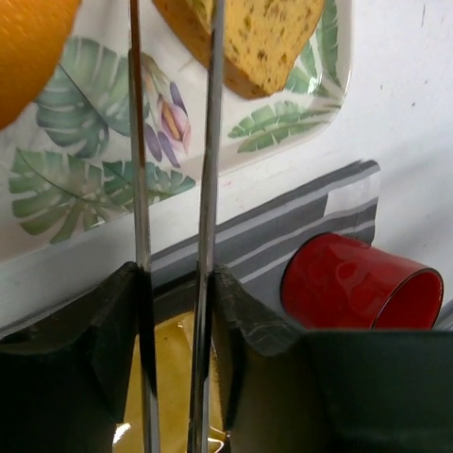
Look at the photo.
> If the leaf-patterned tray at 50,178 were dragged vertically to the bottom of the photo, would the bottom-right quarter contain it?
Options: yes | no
no
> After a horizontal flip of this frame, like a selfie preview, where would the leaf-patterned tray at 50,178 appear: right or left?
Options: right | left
right
